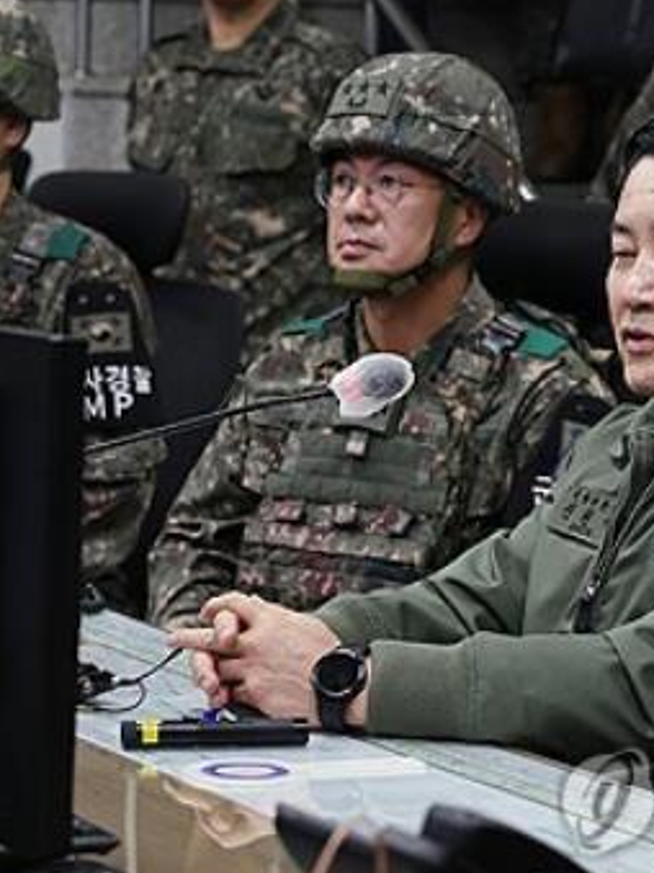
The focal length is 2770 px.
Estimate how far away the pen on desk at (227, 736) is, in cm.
261.9
